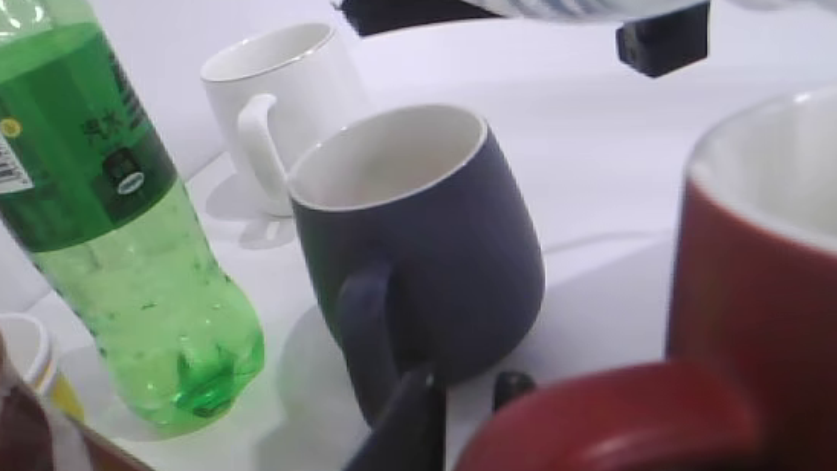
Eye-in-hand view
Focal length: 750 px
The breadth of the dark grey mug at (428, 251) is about 8.5 centimetres.
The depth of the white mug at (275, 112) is 40.4 centimetres.
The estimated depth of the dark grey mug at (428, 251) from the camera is 25.0 centimetres.
